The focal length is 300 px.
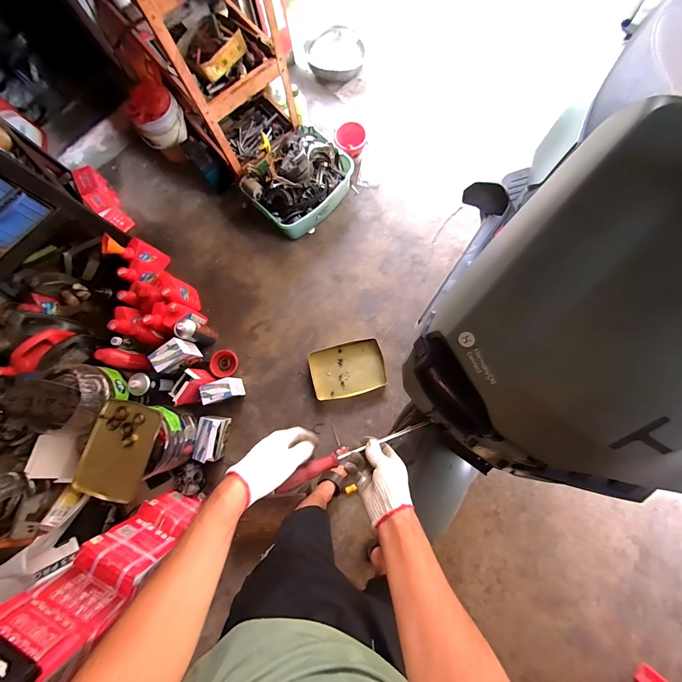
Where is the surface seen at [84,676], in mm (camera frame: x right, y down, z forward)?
(-226, 295, 260)

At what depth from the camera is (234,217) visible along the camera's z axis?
4.936ft

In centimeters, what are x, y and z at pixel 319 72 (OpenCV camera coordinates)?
(-11.9, -148.5, 163.8)

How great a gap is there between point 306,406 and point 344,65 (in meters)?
1.873

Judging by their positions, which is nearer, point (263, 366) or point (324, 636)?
point (324, 636)

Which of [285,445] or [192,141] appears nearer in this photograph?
[285,445]

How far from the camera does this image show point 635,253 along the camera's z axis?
0.287m

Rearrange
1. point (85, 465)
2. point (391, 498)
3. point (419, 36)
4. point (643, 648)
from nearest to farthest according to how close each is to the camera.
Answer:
1. point (391, 498)
2. point (85, 465)
3. point (643, 648)
4. point (419, 36)

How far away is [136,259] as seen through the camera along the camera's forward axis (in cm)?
130.0

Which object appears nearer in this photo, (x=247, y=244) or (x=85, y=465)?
(x=85, y=465)

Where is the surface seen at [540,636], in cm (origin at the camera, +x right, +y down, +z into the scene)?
(77.3, 114.8, 115.1)

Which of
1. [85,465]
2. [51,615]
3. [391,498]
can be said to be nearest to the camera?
[391,498]

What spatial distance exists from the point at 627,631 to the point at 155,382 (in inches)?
82.59

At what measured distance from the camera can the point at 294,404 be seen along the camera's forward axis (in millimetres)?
1311

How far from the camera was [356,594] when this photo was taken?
1.786 ft

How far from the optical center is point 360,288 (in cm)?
139.9

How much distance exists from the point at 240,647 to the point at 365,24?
9.009 ft

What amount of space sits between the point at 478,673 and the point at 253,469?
1.012 ft

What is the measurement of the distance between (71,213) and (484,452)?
5.477 ft

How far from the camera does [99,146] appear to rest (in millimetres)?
1529

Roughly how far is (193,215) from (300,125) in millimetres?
684

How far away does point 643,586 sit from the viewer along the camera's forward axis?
3.891 feet

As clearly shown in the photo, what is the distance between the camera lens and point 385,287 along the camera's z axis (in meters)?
1.370
